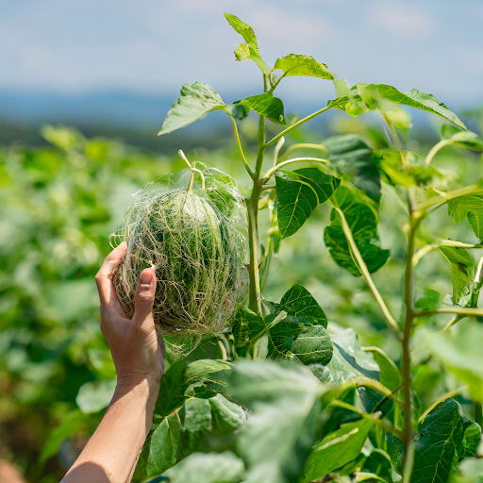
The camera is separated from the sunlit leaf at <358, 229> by nine hundred one millimetres.
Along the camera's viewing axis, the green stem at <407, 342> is six hundred fifty-seven millimetres out.
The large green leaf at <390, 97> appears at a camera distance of seven hundred ten millimetres.
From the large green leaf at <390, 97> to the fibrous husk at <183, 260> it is three hundred two millimetres.
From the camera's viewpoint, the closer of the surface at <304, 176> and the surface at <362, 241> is the surface at <304, 176>.
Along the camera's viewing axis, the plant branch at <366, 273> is seven hundred seventy-two millimetres out.
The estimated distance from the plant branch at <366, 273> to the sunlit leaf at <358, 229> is one hundred thirty-nine millimetres.
